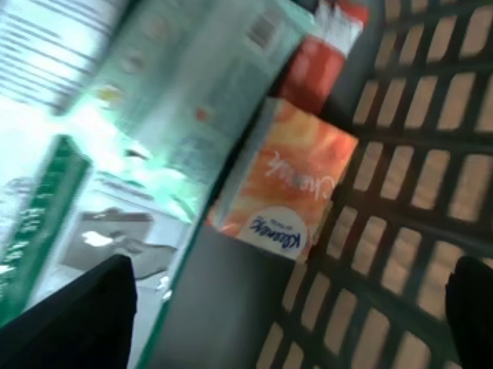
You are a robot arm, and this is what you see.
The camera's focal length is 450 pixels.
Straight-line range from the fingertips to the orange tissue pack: 129 millimeters.
